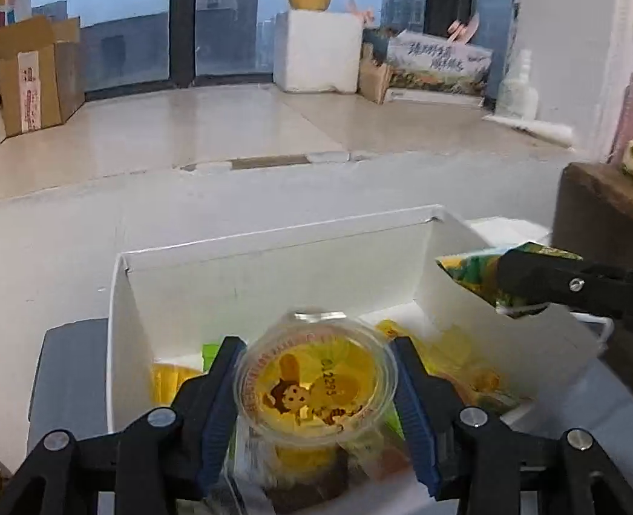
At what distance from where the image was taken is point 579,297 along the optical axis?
0.115m

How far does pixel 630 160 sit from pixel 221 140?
2.558 ft

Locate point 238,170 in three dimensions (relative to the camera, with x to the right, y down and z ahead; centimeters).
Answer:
(-8.3, -9.2, 38.2)

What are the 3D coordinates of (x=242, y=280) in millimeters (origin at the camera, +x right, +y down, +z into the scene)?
(-59, 18, 294)

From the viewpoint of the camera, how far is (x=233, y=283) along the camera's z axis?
0.963 feet

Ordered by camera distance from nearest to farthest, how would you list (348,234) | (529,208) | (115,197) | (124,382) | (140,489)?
(140,489) → (124,382) → (348,234) → (115,197) → (529,208)

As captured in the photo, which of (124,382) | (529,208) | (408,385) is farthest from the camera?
(529,208)

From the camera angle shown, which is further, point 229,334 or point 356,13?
point 356,13

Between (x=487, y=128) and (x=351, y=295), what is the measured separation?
49.4cm

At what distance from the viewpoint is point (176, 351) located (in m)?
0.309

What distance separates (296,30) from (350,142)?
14.07 inches

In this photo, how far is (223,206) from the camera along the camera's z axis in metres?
0.395

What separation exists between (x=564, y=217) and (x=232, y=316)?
707 mm

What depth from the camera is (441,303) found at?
359mm

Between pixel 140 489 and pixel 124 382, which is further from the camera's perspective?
pixel 124 382

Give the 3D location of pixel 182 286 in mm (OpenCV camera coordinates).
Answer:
(-105, 23, 277)

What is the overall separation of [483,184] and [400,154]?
0.564 feet

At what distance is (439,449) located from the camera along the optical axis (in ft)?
0.223

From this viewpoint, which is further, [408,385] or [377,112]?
[377,112]

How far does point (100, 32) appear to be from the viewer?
649 millimetres

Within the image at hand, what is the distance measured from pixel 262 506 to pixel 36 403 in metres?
0.228

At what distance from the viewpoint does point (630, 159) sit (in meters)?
0.545

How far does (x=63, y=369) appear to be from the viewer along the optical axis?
285 millimetres
